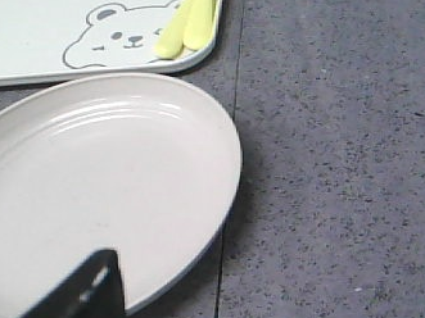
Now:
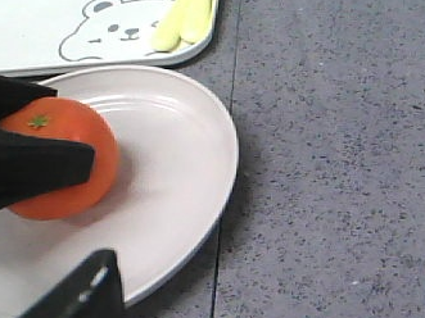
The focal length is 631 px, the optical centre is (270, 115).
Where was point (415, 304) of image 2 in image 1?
[418, 311]
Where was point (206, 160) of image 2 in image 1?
[209, 167]
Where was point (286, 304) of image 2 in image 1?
[290, 311]
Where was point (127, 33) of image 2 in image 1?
[131, 41]
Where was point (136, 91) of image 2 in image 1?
[140, 98]
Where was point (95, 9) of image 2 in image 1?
[99, 17]
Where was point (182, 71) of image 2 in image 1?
[186, 78]
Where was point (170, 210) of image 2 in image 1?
[173, 217]
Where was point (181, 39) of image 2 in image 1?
[184, 46]
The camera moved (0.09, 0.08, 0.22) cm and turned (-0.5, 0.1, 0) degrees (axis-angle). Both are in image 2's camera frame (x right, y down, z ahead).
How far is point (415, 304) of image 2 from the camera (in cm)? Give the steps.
In image 1: (418, 311)
Lens distortion: small
With the camera's turn undone = (418, 311) rotated by (0.5, -0.1, 0) degrees = (416, 305)
Parallax in x = 416 − 415 = 1 px, too small to triangulate
Estimated depth ≈ 30.6 cm
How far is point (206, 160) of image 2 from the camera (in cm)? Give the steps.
In image 1: (209, 167)
Lens distortion: small
With the camera's turn undone = (209, 167) rotated by (0.5, -0.1, 0) degrees = (208, 161)
Parallax in x = 208 − 206 = 2 px, too small to triangulate
Estimated depth ≈ 38.8 cm
